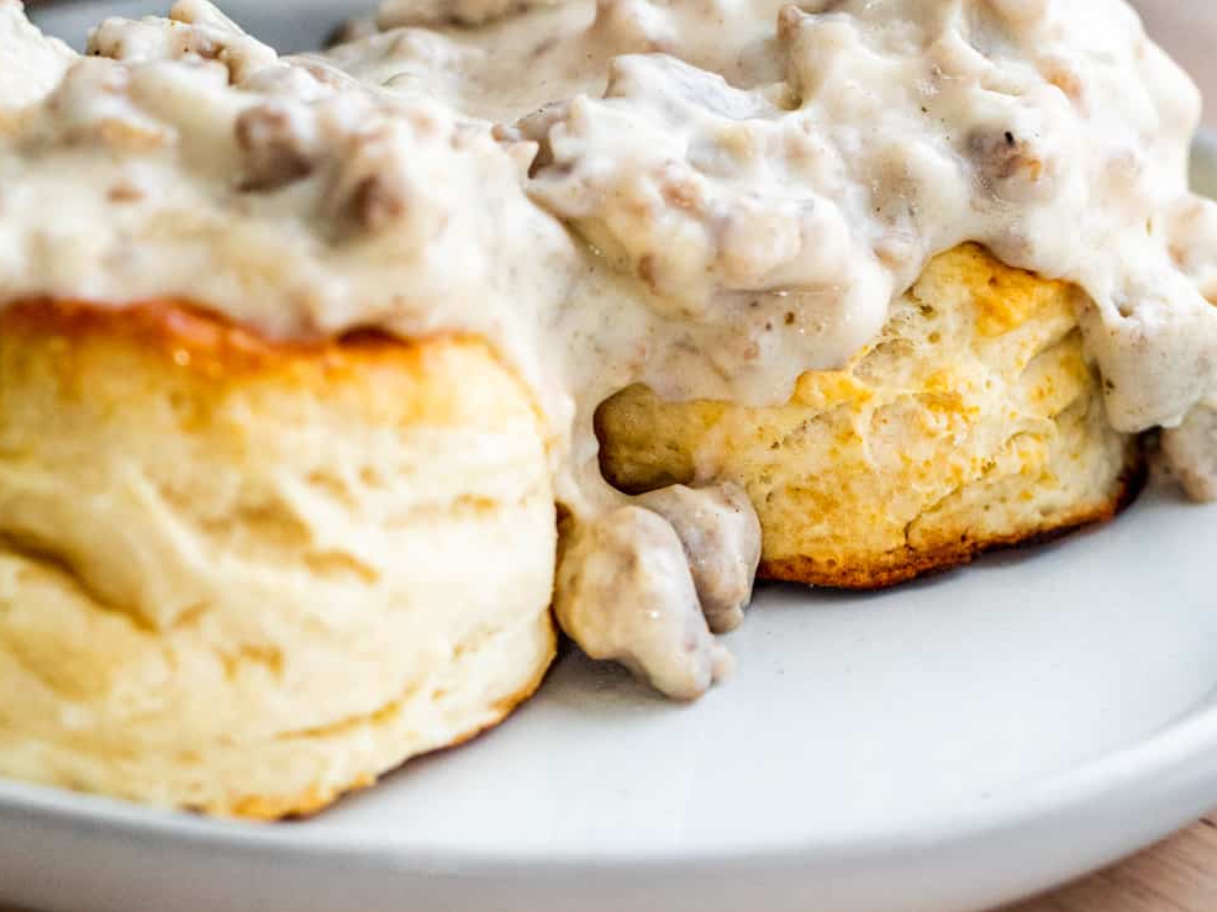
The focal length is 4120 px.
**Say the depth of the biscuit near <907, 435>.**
About 0.47 metres.

